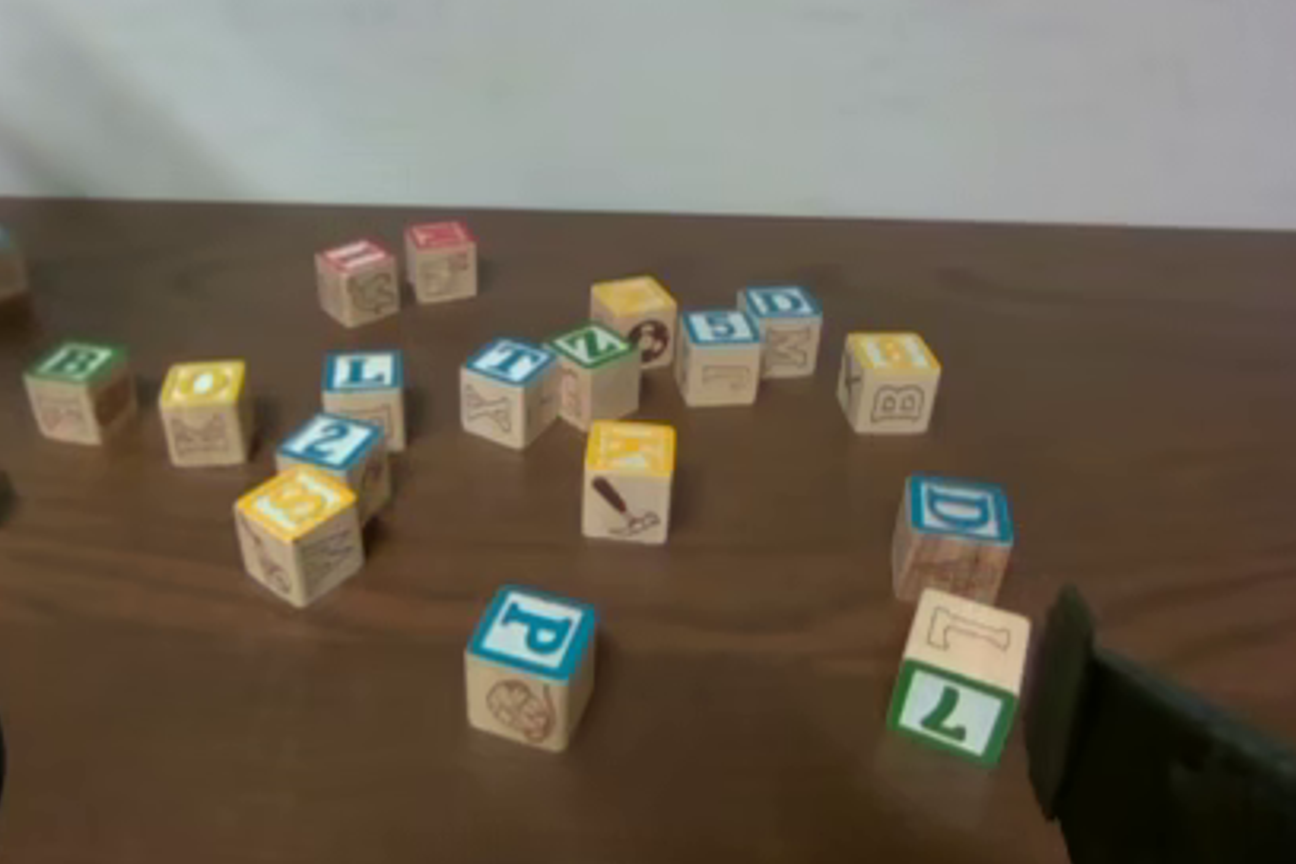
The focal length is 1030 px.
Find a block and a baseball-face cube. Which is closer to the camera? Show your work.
Block: at (528, 662), depth: about 27.7 cm
Baseball-face cube: at (297, 513), depth: about 33.2 cm
Compare the depths: 27.7 < 33.2
Closer: block
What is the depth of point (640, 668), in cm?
31.5
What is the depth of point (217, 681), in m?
0.31
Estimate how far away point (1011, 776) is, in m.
0.28
